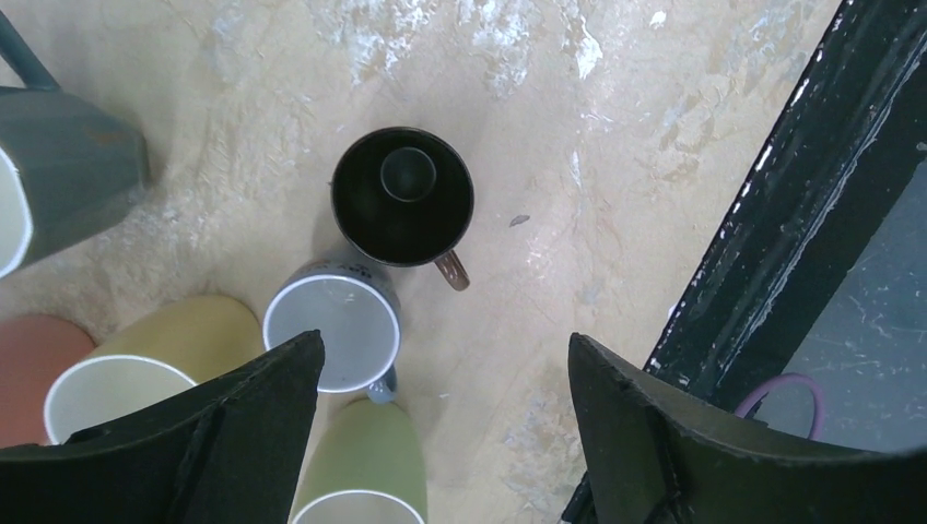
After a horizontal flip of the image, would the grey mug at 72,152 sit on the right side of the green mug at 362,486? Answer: yes
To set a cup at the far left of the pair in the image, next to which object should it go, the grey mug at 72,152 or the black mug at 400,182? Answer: the grey mug
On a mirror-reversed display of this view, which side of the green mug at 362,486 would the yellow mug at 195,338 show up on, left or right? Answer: right
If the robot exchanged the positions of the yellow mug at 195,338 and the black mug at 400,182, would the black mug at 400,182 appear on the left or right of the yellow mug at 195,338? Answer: left
